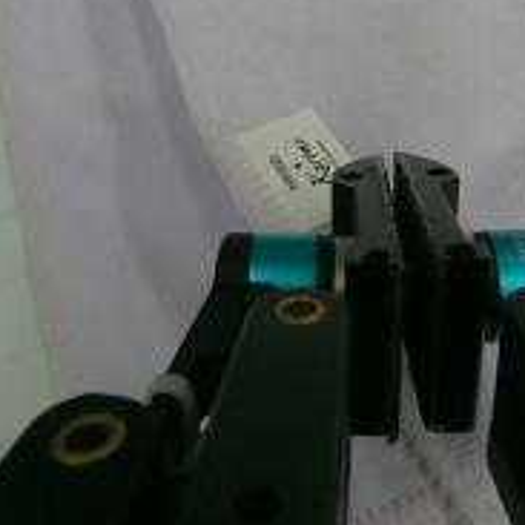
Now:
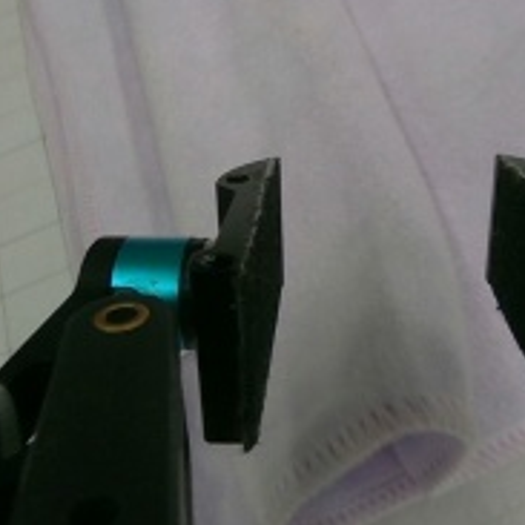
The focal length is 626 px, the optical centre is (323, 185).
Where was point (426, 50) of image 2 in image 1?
out of view
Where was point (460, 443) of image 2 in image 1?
hidden
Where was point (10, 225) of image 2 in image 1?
out of view
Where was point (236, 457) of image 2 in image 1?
hidden
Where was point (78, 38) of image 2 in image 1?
out of view
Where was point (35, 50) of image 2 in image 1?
out of view
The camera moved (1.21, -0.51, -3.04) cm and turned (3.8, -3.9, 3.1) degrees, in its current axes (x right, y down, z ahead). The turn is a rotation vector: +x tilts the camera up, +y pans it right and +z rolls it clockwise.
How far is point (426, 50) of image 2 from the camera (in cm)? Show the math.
Same point in image 1: out of view, so can't triangulate
Estimated depth ≈ 22.1 cm
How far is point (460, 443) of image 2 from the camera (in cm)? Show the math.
Same point in image 1: hidden, so can't triangulate
Estimated depth ≈ 14.8 cm
